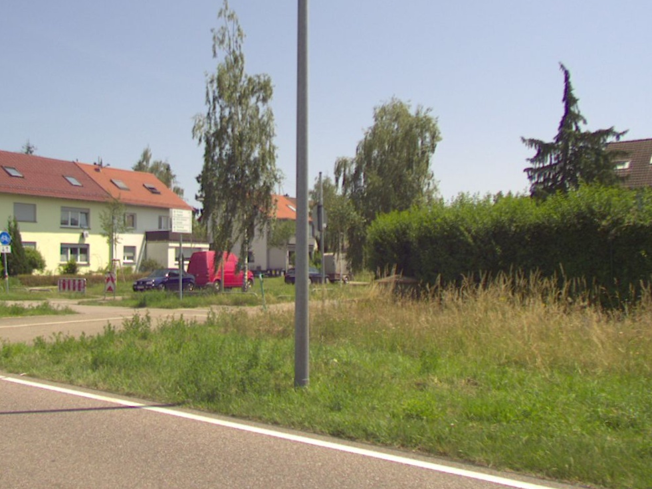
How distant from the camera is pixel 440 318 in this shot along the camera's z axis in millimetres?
11995

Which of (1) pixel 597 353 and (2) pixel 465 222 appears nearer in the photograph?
(1) pixel 597 353

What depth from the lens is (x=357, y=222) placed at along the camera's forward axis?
35.5 m

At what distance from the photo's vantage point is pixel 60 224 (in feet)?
159

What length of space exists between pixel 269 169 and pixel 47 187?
29.4 metres

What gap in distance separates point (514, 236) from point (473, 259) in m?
1.26

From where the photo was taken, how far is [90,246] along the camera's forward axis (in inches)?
1983

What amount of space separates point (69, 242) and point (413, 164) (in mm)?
26126

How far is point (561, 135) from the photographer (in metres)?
39.7

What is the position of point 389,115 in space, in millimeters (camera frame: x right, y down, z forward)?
(3959, -8193, 44488)

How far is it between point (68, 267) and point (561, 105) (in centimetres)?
3338

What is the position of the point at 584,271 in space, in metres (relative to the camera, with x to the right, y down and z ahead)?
(6.12, 0.63, 17.36)

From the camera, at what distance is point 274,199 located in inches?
1037

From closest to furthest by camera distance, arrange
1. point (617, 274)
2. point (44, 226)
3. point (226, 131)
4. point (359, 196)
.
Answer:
point (617, 274), point (226, 131), point (359, 196), point (44, 226)

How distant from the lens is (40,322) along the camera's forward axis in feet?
51.7

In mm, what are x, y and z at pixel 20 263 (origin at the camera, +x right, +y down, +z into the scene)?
(-20272, 1239, 41573)

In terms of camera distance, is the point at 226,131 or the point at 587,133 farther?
the point at 587,133

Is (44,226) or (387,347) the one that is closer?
(387,347)

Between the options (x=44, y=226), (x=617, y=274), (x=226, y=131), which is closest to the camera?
(x=617, y=274)

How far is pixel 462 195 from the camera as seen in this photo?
21.3 meters

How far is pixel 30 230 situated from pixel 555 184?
1356 inches

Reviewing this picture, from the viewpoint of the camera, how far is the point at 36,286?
40.2 meters

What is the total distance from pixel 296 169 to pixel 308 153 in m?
0.21
